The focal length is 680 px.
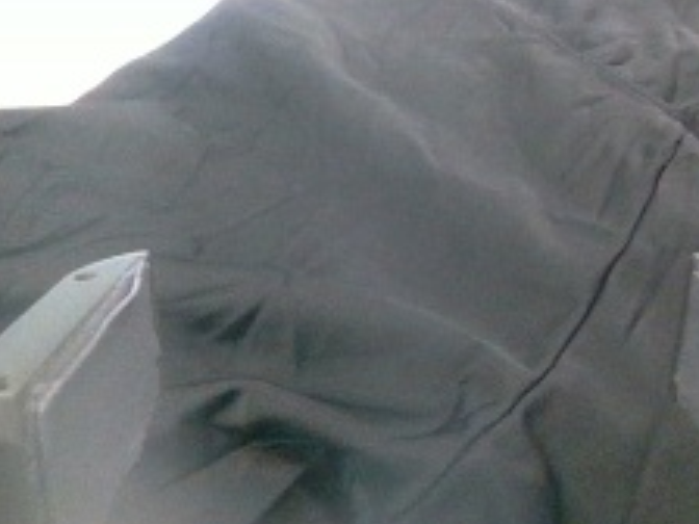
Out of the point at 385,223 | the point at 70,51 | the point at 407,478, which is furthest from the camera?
the point at 70,51

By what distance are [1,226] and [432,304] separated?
0.441ft

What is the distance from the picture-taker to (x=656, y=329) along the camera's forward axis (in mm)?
167

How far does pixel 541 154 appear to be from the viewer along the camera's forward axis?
0.21m

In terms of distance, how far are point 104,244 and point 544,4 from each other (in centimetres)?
17.8

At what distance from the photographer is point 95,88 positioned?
0.817ft

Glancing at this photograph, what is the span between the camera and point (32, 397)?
0.212ft

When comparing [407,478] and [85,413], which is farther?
[407,478]

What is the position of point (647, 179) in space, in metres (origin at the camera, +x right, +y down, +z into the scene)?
(0.087, -0.024, 0.196)

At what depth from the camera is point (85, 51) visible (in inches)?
10.47

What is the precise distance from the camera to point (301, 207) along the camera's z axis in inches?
8.24

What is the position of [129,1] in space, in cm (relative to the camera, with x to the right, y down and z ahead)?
(-9.4, -11.1, 28.6)

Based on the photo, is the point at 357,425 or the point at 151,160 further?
the point at 151,160

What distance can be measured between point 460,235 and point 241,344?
6.8 cm

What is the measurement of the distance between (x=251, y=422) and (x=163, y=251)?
81mm

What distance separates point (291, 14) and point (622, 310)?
0.495 feet

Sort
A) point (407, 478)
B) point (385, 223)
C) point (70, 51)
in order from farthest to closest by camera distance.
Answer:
point (70, 51), point (385, 223), point (407, 478)

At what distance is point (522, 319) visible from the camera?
6.73 inches

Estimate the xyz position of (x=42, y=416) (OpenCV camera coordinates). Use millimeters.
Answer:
(-29, 14, 64)

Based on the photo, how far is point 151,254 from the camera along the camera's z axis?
0.658 ft

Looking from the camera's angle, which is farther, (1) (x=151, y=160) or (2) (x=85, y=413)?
(1) (x=151, y=160)

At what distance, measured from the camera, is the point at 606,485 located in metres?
0.14

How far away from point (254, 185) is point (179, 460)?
0.10 meters
